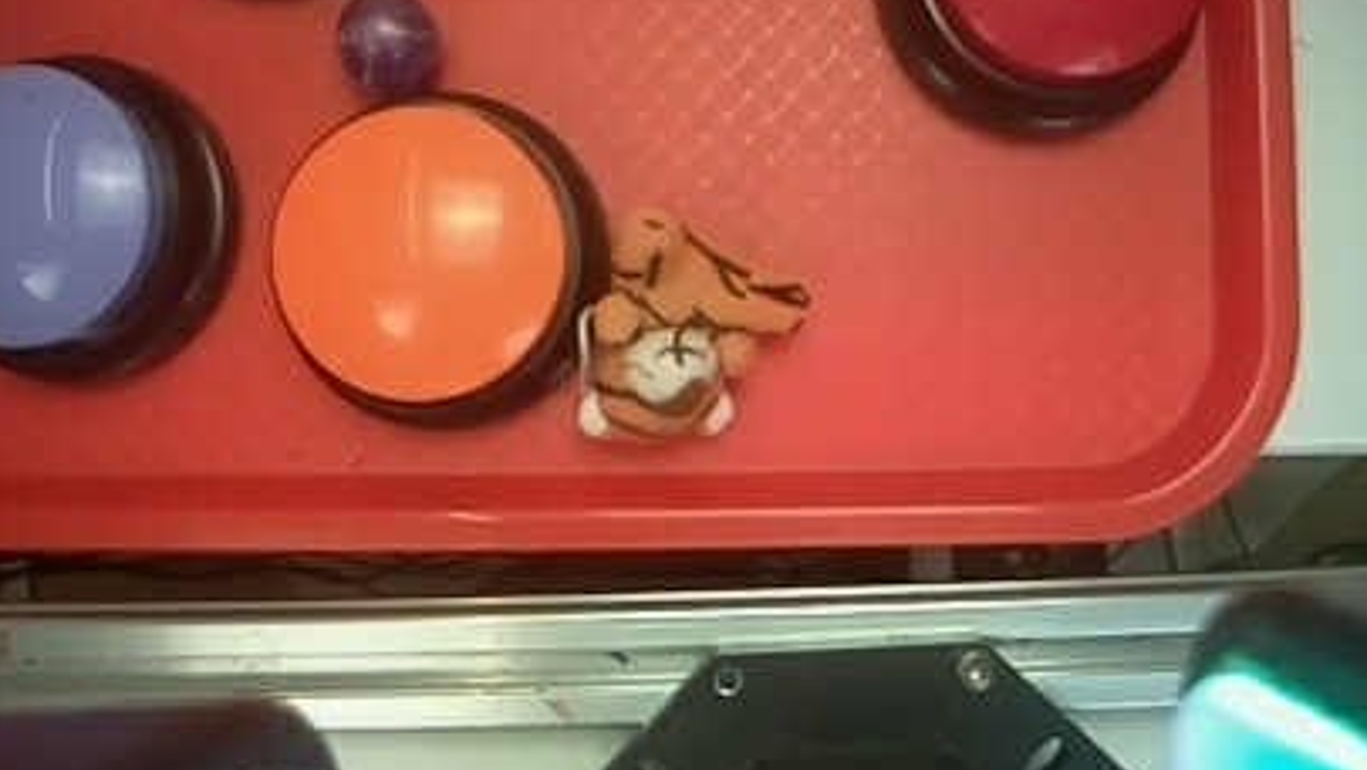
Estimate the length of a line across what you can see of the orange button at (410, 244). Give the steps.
Real span ≈ 7.7 cm
Edges: (291, 178), (571, 333)
Apparent span = sqrt((571 - 291)^2 + (333 - 178)^2) = 320 px
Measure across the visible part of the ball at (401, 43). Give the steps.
Real span ≈ 2.5 cm
Edges: (339, 43), (440, 43)
Apparent span = 440 - 339 = 101 px
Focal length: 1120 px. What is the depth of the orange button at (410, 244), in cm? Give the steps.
Depth = focal length * real span / apparent span = 1120 * 7.7 / 320 = 26.9 cm
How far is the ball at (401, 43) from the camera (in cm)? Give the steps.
Depth = focal length * real span / apparent span = 1120 * 2.5 / 101 = 27.7 cm
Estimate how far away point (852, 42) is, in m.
0.300
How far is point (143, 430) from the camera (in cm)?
29.2
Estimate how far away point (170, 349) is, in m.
0.291
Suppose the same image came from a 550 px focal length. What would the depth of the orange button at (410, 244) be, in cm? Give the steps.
Depth = focal length * real span / apparent span = 550 * 7.7 / 320 = 13.2 cm
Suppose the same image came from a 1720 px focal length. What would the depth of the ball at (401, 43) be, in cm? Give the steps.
Depth = focal length * real span / apparent span = 1720 * 2.5 / 101 = 42.6 cm
